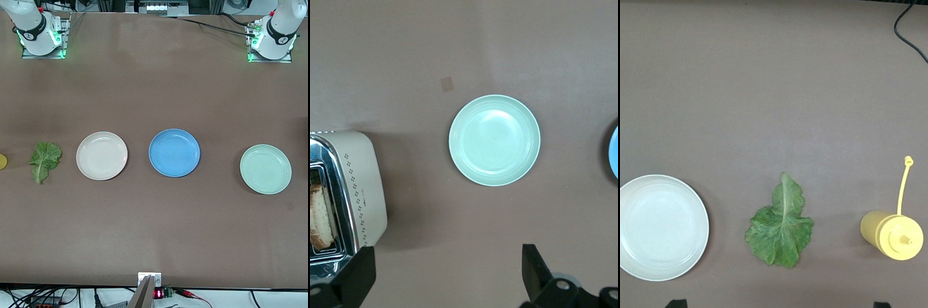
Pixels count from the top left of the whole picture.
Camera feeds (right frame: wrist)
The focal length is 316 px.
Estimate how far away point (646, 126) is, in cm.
60.3
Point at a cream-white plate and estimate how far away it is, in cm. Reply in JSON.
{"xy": [656, 227], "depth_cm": 59.5}
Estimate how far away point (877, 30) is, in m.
0.598
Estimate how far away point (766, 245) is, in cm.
58.3
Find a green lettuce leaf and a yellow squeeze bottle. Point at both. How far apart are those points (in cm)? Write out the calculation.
Green lettuce leaf: at (780, 231), depth ≈ 58.0 cm
Yellow squeeze bottle: at (893, 235), depth ≈ 42.8 cm
Gap across the image ≈ 16.5 cm
Depth gap = 58.0 - 42.8 = 15.2 cm
Straight-line distance = √(gap across the image² + depth gap²) = √(16.5² + 15.2²) = 22.4 cm
